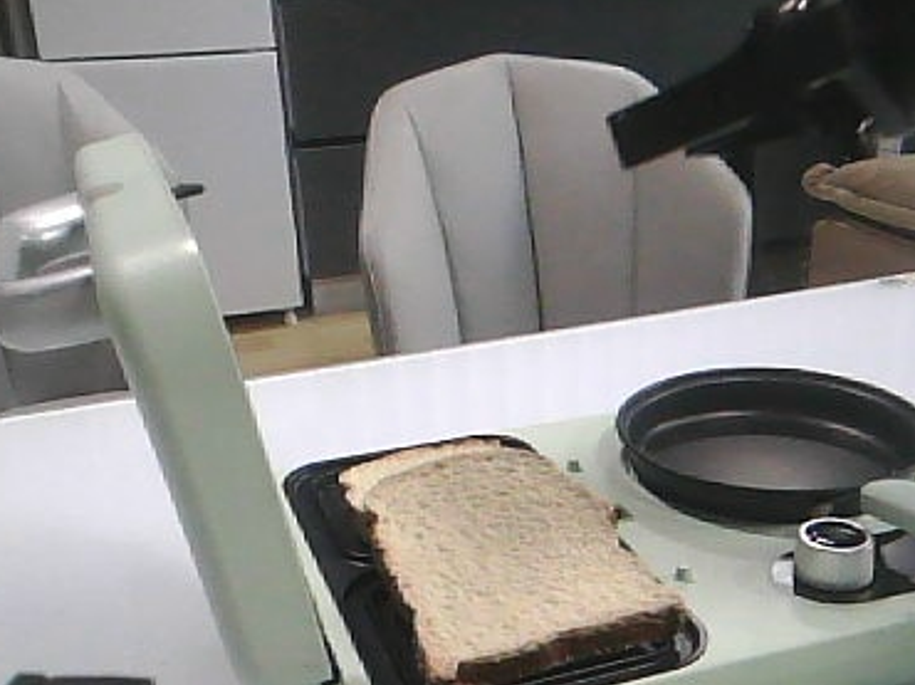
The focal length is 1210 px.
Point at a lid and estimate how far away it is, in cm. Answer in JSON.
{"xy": [154, 288], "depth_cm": 35.2}
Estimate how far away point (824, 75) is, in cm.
39.1
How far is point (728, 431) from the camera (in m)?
0.688
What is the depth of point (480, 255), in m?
1.452
